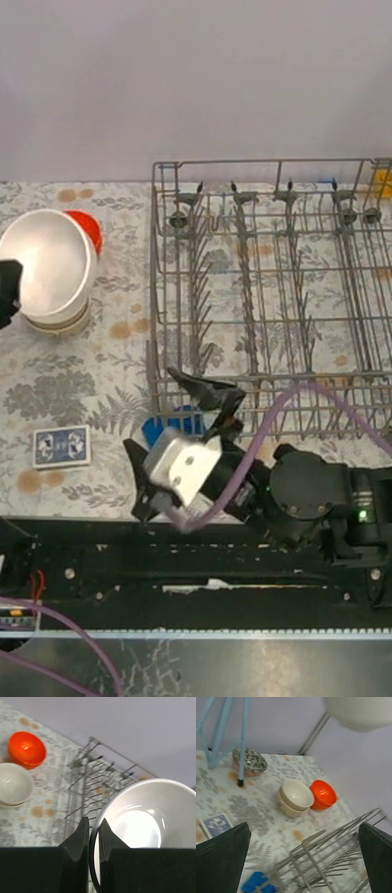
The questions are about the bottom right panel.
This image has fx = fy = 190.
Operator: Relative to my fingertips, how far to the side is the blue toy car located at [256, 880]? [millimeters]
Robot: left 105 mm
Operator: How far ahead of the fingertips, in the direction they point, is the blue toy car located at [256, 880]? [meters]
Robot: 0.05 m
